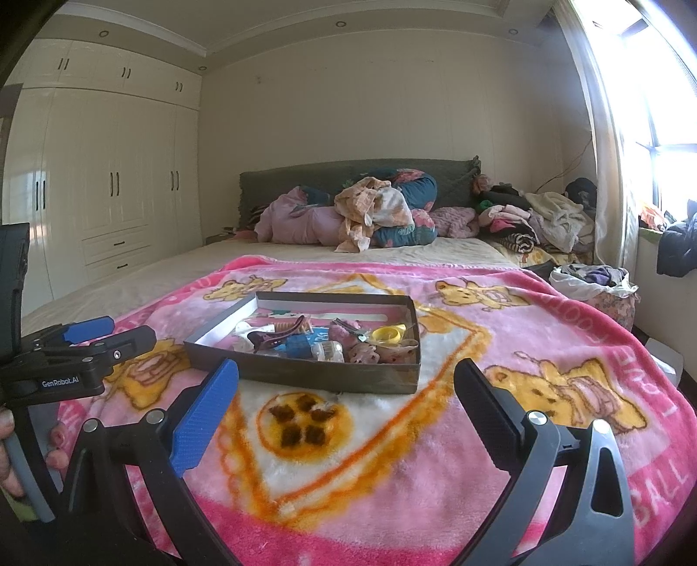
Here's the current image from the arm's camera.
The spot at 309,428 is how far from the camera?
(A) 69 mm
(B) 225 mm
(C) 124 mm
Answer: B
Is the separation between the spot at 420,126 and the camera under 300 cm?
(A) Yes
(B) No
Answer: A
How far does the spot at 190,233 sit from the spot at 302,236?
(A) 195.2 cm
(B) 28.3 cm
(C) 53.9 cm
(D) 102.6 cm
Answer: A
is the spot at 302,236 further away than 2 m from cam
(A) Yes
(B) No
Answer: B
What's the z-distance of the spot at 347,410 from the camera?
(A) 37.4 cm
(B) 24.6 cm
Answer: B
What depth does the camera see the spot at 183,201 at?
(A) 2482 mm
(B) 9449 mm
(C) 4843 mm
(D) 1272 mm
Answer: A
